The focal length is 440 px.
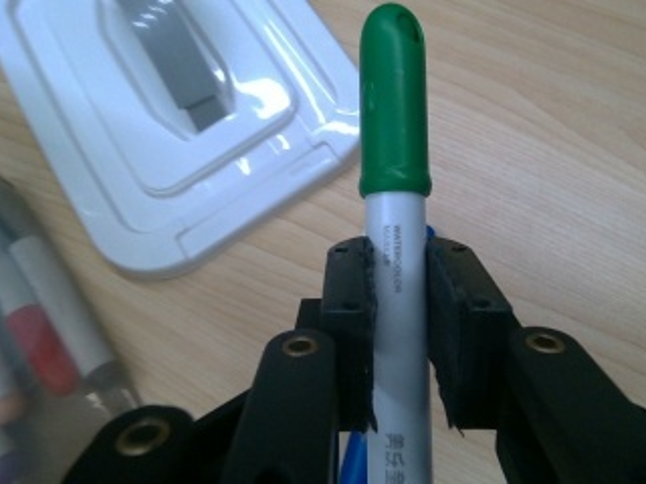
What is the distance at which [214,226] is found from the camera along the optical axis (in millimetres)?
232

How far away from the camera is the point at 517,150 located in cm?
22.5

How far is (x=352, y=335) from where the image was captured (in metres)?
0.07

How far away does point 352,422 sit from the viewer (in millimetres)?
77

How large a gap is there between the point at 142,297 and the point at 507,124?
0.706 feet

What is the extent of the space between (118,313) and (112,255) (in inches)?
1.21

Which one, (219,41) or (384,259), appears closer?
(384,259)

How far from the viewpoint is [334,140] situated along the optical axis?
23.2 cm

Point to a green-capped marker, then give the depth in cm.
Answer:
(394, 99), 10.1 cm

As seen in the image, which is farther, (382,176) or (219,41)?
(219,41)

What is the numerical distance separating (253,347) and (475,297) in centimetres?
16.4

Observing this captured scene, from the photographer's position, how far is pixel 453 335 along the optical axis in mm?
76

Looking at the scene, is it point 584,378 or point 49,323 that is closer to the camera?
point 584,378

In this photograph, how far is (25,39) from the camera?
28.3 centimetres

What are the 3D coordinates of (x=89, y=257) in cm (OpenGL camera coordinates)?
(-12.5, -0.8, -24.8)

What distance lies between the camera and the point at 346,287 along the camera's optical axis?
82mm

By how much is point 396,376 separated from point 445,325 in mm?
17

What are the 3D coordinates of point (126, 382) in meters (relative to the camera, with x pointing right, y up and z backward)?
(-0.097, -0.070, -0.226)
